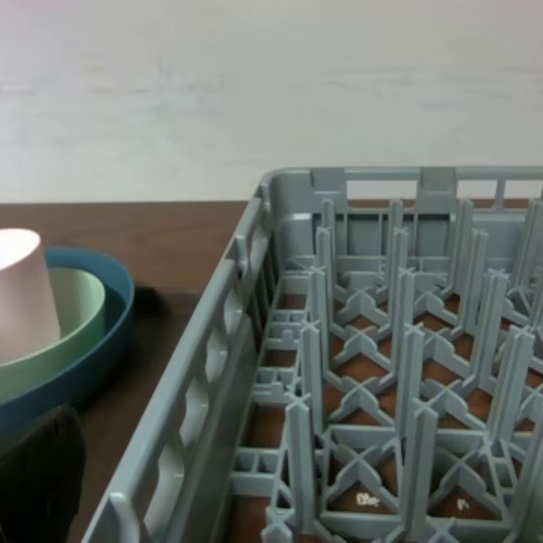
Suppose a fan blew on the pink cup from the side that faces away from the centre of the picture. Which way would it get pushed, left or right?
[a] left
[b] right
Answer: [b] right
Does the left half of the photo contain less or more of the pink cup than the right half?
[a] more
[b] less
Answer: [a] more
